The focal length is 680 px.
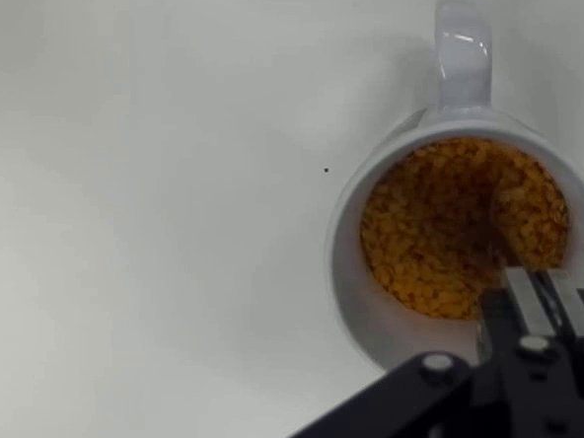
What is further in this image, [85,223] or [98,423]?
[98,423]

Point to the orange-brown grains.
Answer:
(419, 224)

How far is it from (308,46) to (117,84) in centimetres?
8.6

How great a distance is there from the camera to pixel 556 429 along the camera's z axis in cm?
8.9

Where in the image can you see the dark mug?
[383,312]

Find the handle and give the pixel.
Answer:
(462, 55)

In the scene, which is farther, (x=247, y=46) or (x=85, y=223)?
(x=85, y=223)

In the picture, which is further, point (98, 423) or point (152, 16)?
point (98, 423)

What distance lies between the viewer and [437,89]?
0.907 feet

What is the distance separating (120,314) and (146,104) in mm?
103

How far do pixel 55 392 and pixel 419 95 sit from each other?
234 mm

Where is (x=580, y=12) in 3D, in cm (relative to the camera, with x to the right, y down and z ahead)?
(11.8, -8.5, 26.4)

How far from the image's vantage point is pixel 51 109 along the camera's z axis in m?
0.324

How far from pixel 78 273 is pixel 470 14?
0.217 metres

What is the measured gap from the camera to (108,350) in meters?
0.350

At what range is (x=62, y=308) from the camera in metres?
0.348

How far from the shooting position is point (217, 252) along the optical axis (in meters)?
0.325

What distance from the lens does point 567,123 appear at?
275 mm

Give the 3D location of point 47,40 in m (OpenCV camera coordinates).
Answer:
(-0.103, -0.077, 0.316)

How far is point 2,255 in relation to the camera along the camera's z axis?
34.7 centimetres
